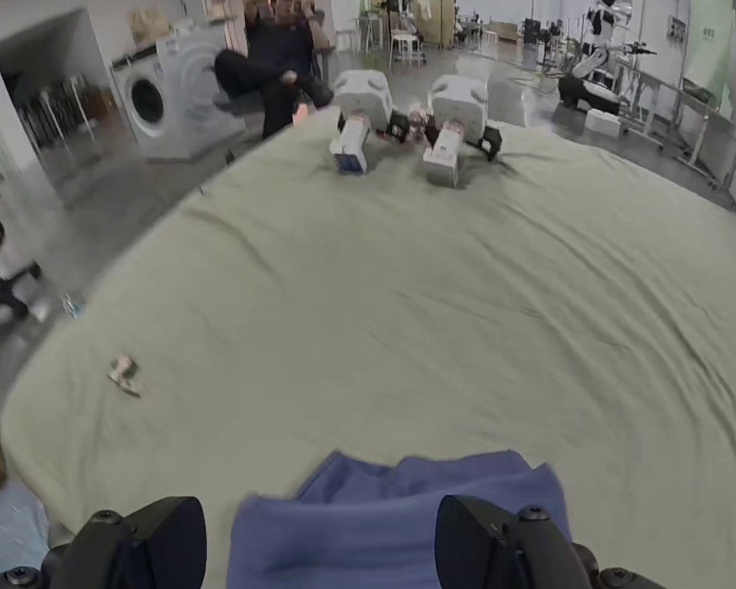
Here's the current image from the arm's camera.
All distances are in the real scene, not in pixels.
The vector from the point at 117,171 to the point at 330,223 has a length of 277 cm.
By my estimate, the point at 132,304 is 41 cm from the camera.
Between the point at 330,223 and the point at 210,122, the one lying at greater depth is the point at 210,122.
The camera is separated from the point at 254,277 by 44 cm.
